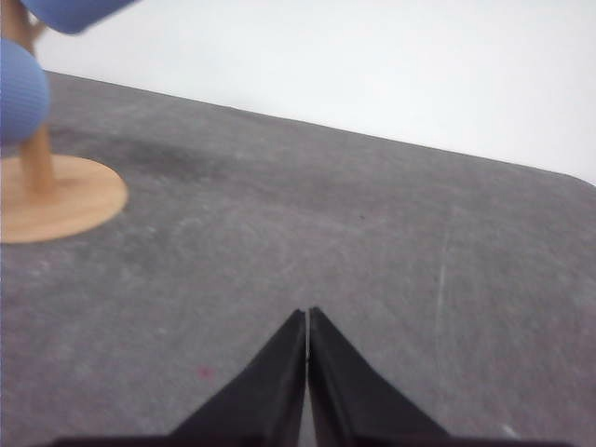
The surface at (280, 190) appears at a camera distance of 0.496 m.
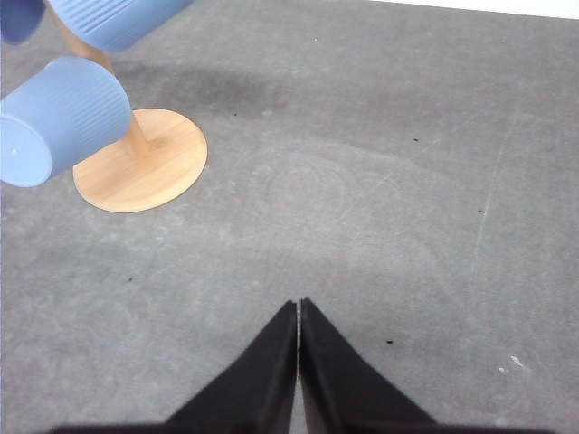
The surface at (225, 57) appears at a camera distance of 0.589 m.
